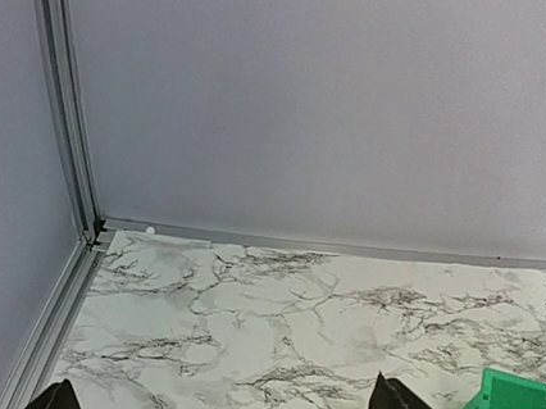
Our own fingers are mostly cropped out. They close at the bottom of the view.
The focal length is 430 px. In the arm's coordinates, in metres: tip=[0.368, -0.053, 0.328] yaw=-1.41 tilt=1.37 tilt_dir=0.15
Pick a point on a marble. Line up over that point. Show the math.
Marble: pixel (222, 363)
Where the gripper would land: below the picture
Gap right in the picture ≈ 0.009 m
Gap up in the picture ≈ 0.200 m
Picture right, in the arm's axes = (cos(yaw), sin(yaw)) = (cos(-1.41), sin(-1.41)) = (0.160, -0.987)
Picture up, in the arm's axes = (-sin(yaw), cos(yaw)) = (0.987, 0.160)
Move = gap right × picture right + gap up × picture up = 0.009 × (0.160, -0.987) + 0.200 × (0.987, 0.160) = (0.199, 0.023) m
Goal = tip + move = (0.368, -0.053) + (0.199, 0.023) = (0.567, -0.030) m
Distance to move = √(0.199² + 0.023²) = 0.200 m
Already lined up (within 0.02 m)? 0.200 ≥ 0.02, so no
